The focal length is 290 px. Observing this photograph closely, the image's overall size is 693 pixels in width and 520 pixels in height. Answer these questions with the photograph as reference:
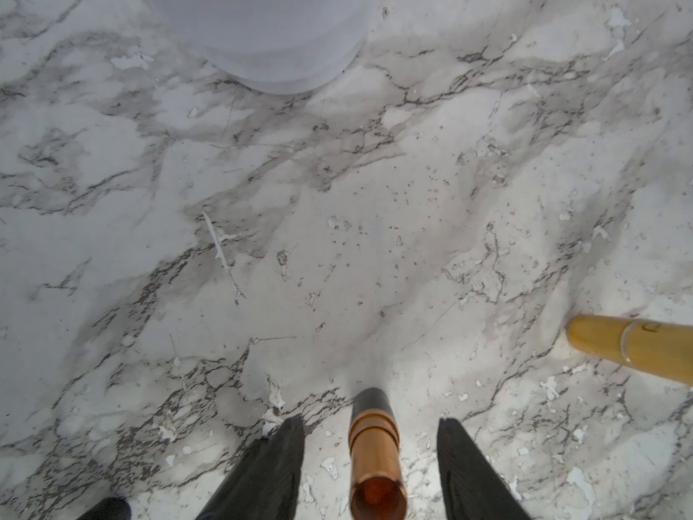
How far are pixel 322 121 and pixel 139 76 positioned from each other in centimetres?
9.9

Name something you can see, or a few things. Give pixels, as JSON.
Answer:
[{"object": "lipstick", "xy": [372, 454]}]

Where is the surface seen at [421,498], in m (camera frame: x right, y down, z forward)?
(0.037, 0.109, 0.137)

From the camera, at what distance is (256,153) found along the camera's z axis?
0.507 feet

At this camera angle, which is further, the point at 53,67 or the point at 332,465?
the point at 53,67

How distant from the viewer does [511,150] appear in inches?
5.75

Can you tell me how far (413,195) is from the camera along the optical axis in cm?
14.8

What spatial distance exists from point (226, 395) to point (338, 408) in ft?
0.181

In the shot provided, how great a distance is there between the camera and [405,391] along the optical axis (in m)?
0.141

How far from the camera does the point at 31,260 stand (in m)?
0.158

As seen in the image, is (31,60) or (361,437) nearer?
(361,437)

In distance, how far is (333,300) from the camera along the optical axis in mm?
146

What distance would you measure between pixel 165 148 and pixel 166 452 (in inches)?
5.55

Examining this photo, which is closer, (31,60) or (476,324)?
(476,324)

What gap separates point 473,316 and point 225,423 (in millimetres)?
132

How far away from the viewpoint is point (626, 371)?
0.443ft

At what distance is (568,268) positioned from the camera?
14.0 cm

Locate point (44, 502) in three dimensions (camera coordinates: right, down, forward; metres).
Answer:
(-0.144, 0.109, 0.148)
